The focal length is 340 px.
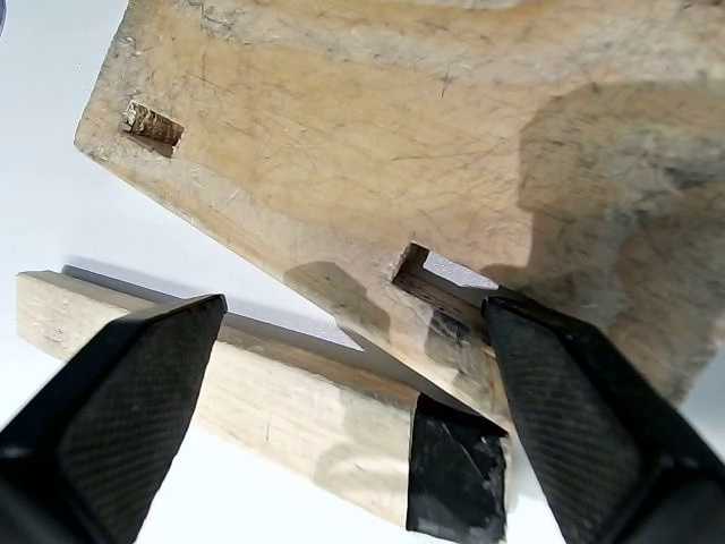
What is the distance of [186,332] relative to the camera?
0.082 metres

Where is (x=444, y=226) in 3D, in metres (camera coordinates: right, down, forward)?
(0.023, -0.019, 0.099)

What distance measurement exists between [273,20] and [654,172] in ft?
0.404

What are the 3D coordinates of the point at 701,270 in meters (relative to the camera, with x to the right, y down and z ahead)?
(0.077, -0.005, 0.078)

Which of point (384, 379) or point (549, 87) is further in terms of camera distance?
point (384, 379)

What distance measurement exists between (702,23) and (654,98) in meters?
0.019

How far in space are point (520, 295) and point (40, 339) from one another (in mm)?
208

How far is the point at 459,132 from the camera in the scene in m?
0.096

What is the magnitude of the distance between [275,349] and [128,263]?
3.85 inches

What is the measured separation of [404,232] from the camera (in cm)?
10.3

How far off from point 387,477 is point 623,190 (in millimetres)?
103

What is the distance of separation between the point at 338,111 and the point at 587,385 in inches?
3.99

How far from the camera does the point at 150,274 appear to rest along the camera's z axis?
164 mm

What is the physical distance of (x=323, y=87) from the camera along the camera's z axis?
11.2 cm

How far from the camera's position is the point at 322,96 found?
4.43 inches

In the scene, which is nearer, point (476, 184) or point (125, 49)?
point (476, 184)

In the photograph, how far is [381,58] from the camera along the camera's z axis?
104 millimetres

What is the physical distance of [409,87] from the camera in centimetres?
10.1

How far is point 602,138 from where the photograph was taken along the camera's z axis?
83 millimetres

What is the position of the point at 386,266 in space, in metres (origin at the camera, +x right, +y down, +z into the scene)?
(0.007, -0.007, 0.105)

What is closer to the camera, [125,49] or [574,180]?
[574,180]
